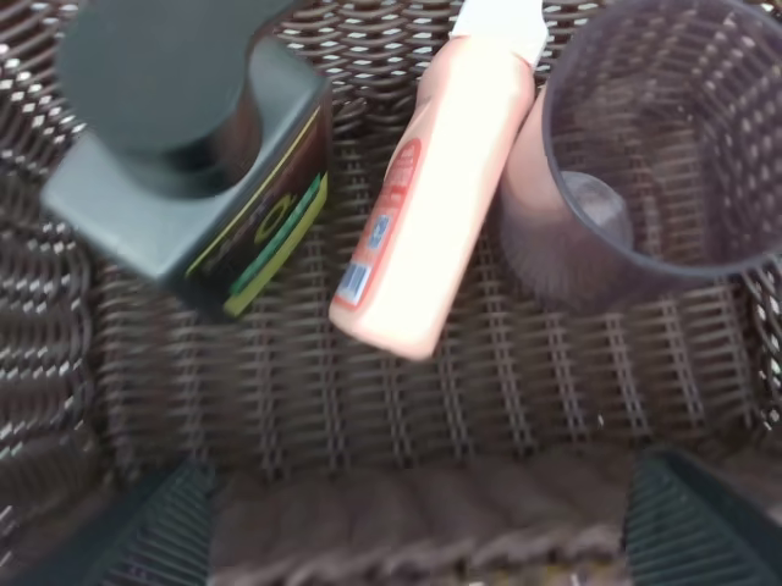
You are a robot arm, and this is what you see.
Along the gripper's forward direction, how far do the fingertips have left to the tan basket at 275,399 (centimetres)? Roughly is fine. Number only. 11
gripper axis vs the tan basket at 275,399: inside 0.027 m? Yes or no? No
